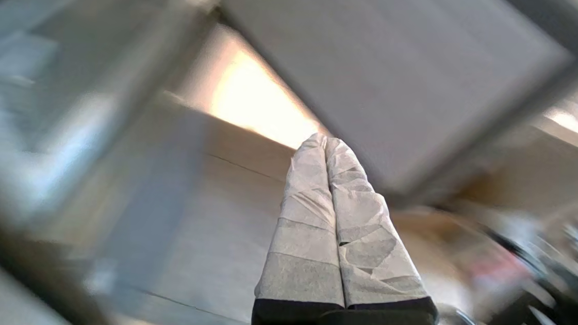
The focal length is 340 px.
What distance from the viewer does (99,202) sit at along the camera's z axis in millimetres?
454

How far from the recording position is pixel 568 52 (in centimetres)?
30.4

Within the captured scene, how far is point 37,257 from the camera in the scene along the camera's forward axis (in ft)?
1.175

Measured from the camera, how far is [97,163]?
0.429 metres

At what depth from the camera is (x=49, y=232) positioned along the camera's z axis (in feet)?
1.185

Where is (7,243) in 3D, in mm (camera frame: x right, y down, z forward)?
(-267, 77, 319)

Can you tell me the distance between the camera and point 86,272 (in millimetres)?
411

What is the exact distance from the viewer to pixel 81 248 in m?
0.424

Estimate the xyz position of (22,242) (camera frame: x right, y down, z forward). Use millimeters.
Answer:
(-263, 79, 332)

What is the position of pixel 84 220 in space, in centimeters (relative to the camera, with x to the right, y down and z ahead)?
(-26.2, 7.5, 43.1)

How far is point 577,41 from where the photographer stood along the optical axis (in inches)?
11.65

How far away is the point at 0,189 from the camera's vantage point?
28.2cm
